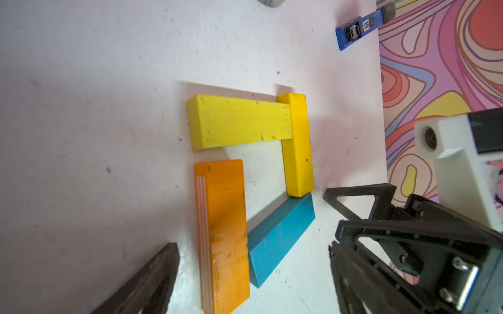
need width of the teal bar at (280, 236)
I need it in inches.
That'd be about 1.4 in.
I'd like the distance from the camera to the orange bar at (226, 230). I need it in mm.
Its depth is about 107 mm.
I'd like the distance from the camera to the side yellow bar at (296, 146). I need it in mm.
The camera is 161 mm from the side yellow bar at (296, 146).
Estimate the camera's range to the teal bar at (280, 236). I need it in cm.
The teal bar at (280, 236) sits about 14.1 cm away.
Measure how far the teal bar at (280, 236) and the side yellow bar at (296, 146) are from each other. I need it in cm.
That's roughly 7.3 cm.
